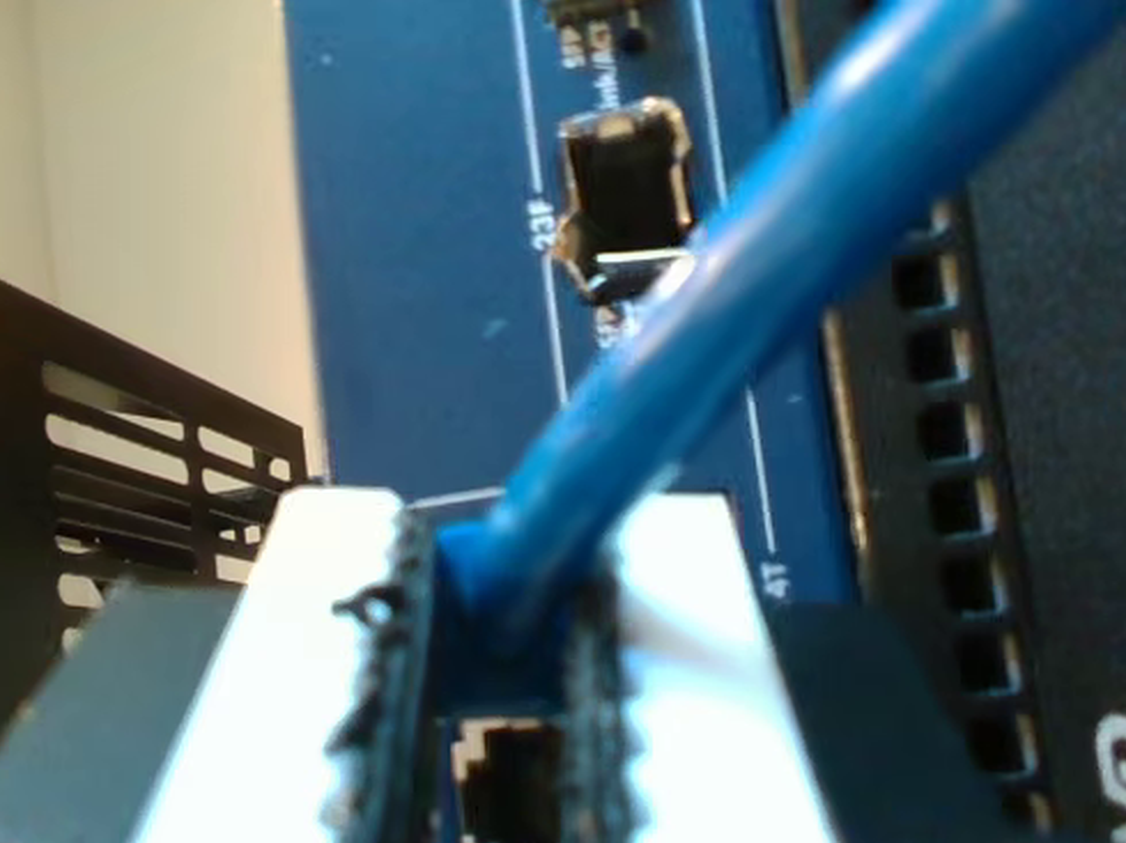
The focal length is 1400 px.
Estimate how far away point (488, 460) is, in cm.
12.0
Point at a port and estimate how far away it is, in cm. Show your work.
Position in the image: (628, 221)
Opposite edges: (623, 109), (623, 299)
Size in pixels = 299 − 109 = 190 px
Physical size ≈ 1.7 cm
Distance from the camera = focal length × physical size / size in pixels = 1400 × 1.7 / 190 = 12.5 cm
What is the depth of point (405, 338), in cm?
12.3
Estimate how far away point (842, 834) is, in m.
0.068
